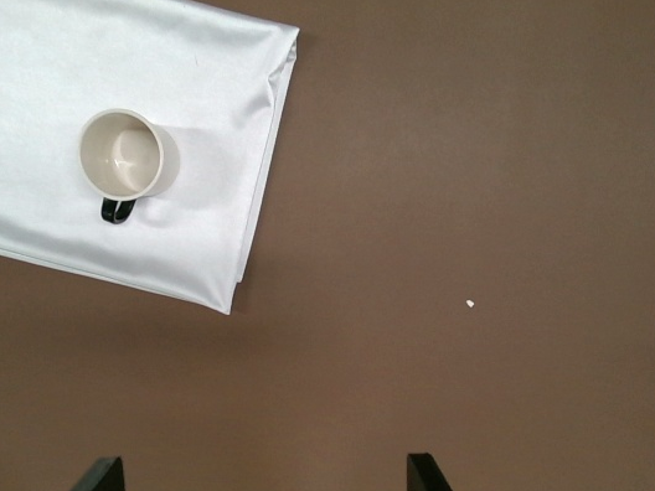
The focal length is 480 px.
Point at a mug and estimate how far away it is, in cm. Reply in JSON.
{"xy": [129, 158], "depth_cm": 59.1}
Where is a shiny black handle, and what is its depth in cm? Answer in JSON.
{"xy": [115, 211], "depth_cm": 55.0}
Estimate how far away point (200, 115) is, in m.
0.578
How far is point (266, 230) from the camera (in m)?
0.606
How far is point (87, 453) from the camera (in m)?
0.668
